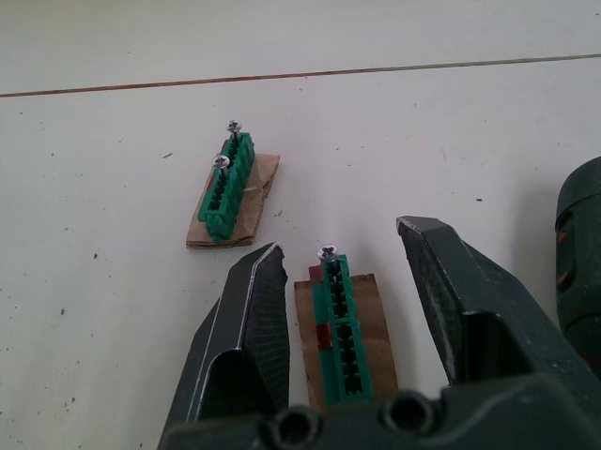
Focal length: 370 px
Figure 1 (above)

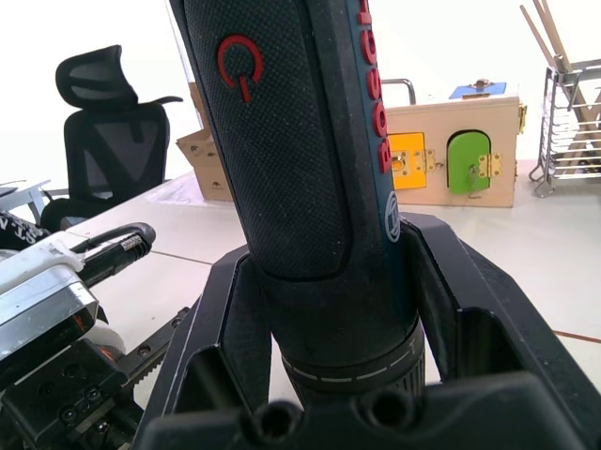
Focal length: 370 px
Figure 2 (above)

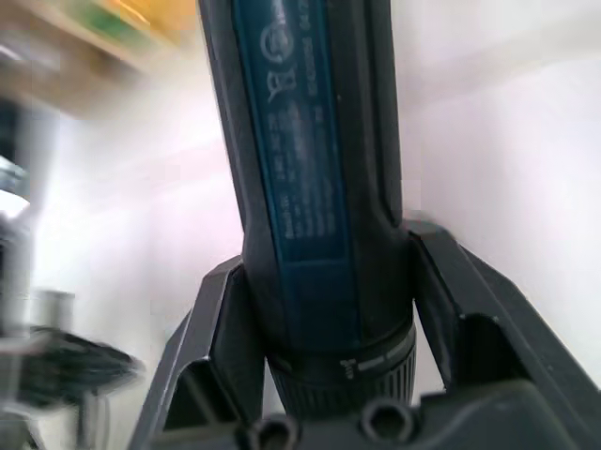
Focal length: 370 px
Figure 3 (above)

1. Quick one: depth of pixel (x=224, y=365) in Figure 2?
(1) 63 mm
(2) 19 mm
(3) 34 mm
1
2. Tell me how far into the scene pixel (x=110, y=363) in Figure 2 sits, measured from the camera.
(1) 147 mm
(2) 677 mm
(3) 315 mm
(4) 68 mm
1
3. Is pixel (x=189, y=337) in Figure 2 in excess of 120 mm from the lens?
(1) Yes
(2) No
2
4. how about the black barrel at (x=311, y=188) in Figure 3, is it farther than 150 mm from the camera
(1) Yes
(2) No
2
